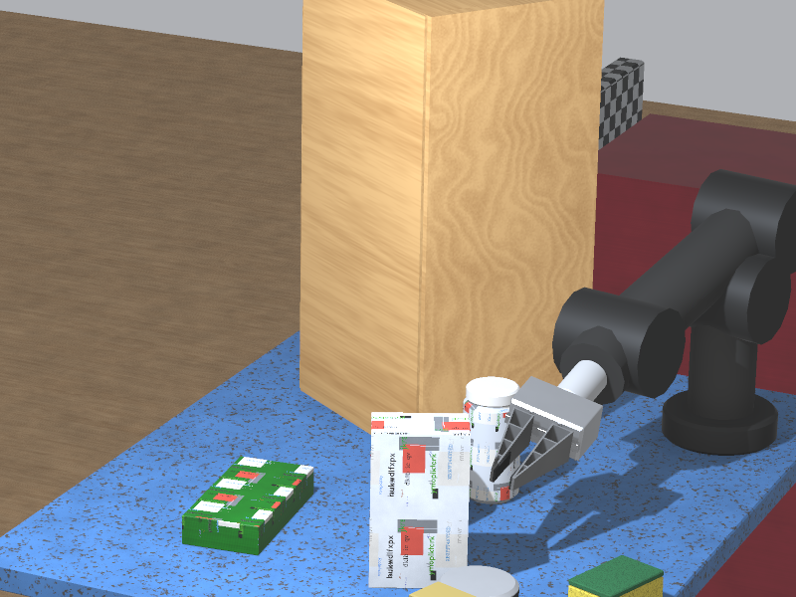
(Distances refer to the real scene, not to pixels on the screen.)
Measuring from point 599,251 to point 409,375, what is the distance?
1.18 m

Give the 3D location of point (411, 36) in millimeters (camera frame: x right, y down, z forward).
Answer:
(15, -288, 3443)

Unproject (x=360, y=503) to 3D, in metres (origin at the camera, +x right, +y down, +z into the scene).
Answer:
(-0.041, 0.228, 3.474)

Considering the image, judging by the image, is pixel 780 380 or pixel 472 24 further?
pixel 780 380

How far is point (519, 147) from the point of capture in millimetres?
3525

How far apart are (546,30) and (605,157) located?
4.121 ft

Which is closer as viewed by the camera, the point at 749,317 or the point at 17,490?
the point at 749,317

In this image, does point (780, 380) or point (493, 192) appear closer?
point (493, 192)

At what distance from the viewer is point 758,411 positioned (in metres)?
3.66

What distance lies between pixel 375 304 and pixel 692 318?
365 millimetres

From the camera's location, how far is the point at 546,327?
11.887 ft

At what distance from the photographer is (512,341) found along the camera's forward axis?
3603 millimetres

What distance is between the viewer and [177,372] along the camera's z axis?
6163 millimetres

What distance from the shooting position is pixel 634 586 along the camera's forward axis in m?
3.19

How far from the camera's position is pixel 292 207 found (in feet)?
23.51

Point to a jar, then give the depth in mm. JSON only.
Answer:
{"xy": [489, 437], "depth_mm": 3448}

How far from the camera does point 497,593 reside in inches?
125.10

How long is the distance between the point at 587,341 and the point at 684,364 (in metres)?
1.27
